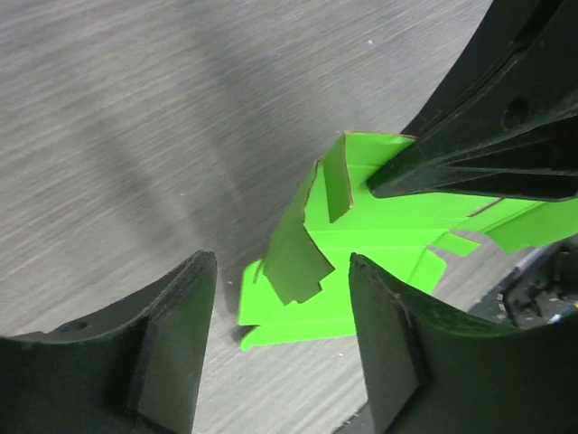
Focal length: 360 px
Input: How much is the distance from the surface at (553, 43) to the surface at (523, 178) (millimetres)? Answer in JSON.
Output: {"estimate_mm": 75}
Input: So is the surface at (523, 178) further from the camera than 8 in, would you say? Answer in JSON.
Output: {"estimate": false}
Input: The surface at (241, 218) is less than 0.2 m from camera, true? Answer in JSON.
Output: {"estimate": false}
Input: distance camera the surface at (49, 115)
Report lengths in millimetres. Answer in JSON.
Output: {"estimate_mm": 235}
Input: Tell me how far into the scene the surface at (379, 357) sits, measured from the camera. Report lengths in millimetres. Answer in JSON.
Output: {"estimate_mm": 101}
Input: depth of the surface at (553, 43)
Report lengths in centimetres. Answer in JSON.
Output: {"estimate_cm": 8.0}
